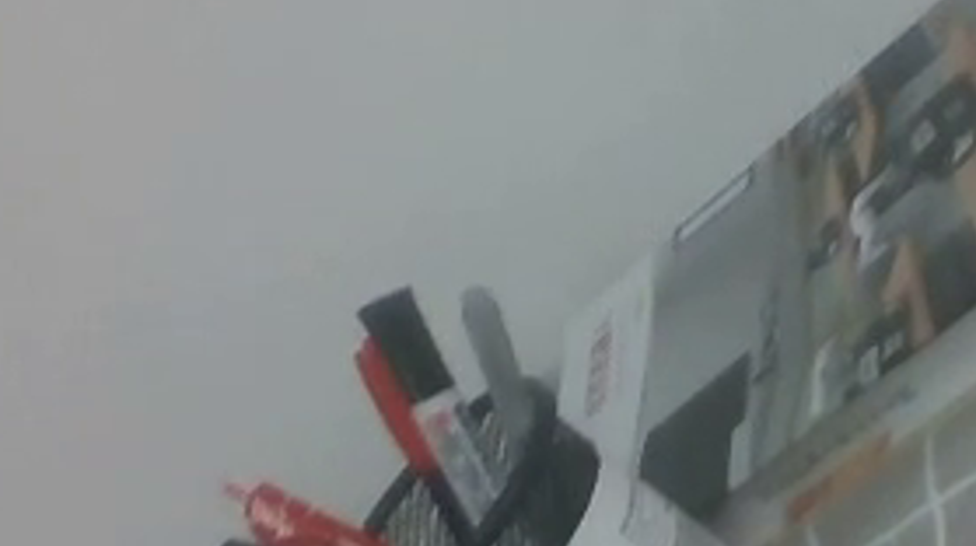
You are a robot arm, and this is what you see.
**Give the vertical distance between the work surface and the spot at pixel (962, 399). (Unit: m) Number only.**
0.000

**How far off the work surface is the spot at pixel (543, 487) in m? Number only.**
0.087

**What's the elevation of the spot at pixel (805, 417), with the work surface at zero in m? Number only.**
0.024

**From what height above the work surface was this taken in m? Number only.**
0.266

